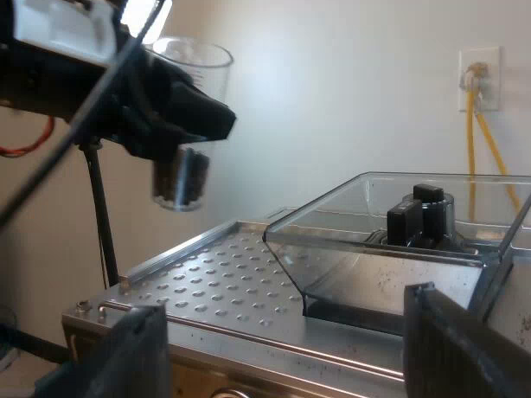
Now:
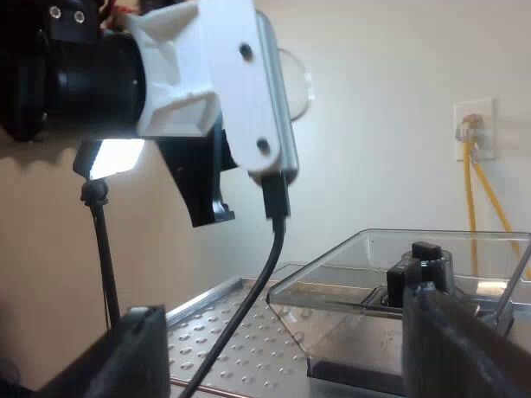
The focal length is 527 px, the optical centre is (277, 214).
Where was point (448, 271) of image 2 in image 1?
[449, 214]
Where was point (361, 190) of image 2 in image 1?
[360, 140]
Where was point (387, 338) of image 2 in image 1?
[384, 279]
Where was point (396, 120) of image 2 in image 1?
[399, 67]
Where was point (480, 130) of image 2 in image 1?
[485, 79]
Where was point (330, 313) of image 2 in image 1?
[328, 253]
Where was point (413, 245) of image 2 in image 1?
[415, 187]
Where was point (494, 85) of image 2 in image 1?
[501, 31]
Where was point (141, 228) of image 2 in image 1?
[136, 175]
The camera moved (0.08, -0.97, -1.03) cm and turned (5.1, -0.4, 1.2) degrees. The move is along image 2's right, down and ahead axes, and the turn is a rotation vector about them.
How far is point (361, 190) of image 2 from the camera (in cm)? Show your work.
Match in image 1: (360, 140)
Lens distortion: small
Without the rotation = (360, 140) rotated by (-5.1, 0.4, -1.2) degrees = (362, 186)
Disparity in y = 186 - 190 = -4 px, too small to triangulate
Estimated depth: about 119.1 cm
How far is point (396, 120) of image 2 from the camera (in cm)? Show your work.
Match in image 1: (399, 67)
Lens distortion: small
Without the rotation = (399, 67) rotated by (-5.1, 0.4, -1.2) degrees = (398, 114)
Disparity in y = 114 - 120 = -6 px, too small to triangulate
Estimated depth: about 111.3 cm
